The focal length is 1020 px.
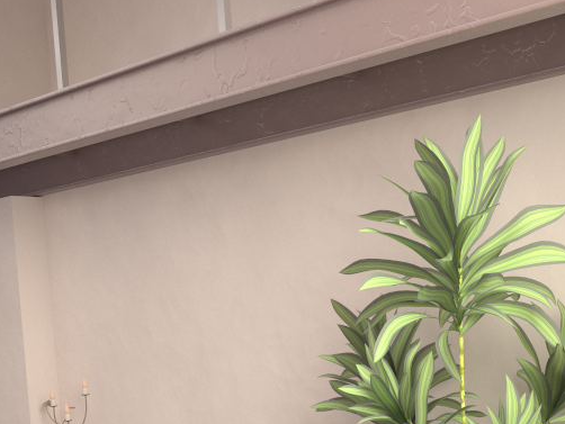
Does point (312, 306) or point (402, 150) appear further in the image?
point (312, 306)

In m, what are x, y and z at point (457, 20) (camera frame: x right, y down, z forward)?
(0.45, -0.48, 2.82)

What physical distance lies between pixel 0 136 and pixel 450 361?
233 centimetres

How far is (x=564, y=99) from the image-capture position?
3.37 m

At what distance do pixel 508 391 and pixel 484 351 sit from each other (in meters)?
0.69

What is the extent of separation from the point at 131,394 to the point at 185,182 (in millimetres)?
1046

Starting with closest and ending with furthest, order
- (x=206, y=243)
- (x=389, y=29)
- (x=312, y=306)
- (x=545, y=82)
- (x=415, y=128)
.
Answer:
(x=389, y=29)
(x=545, y=82)
(x=415, y=128)
(x=312, y=306)
(x=206, y=243)

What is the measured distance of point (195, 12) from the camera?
7.17 m

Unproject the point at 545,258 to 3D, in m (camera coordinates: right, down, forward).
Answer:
(0.71, 0.13, 2.83)

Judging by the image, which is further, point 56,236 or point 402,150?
point 56,236

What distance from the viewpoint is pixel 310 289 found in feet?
13.3

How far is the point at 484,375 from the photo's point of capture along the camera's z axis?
3504 millimetres

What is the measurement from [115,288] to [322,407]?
1793 mm

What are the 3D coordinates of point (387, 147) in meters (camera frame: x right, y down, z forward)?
(0.38, -0.22, 3.82)

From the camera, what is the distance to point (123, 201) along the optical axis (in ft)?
15.8

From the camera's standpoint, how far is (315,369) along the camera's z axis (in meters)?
4.01

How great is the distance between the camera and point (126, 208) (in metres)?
4.80

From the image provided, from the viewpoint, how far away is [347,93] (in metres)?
3.94

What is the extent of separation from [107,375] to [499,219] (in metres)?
2.22

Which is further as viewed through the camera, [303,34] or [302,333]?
[302,333]

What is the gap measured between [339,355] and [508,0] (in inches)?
46.0

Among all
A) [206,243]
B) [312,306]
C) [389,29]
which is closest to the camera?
[389,29]

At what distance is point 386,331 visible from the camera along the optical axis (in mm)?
2862
